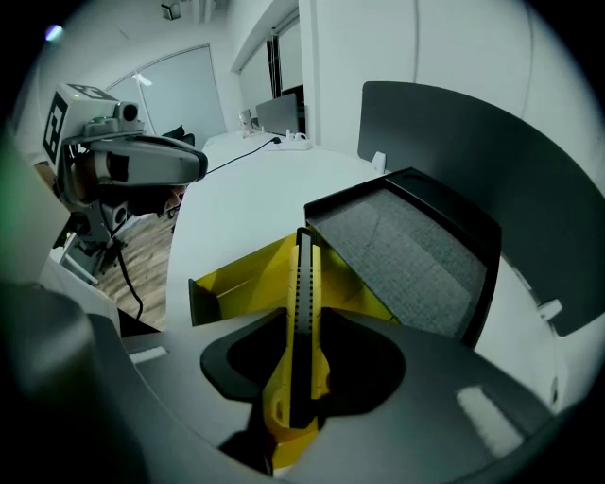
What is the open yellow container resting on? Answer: It is resting on the white table.
how far away is the box at 240,280 from the lid at 410,247
Report lengths in cm. Reply in plain English. Answer: I get 20.5 centimeters.
Judging by depth only, is the lid at 410,247 nearer to the viewer than the box at 240,280? (yes/no) Answer: Yes.
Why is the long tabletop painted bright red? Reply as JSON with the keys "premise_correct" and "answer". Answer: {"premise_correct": false, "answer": "The tabletop isn't red; it is white."}
What's the camera depth reading for pixel 209,299 in cm? Reply in plain English. Answer: Looks like 14.7 centimeters.
Give me the direct distance from pixel 311,271 to pixel 304,198. Report lengths in cm. Reply in plain English. Answer: Roughly 21.0 centimeters in a straight line.
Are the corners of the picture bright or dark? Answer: Dark, almost black
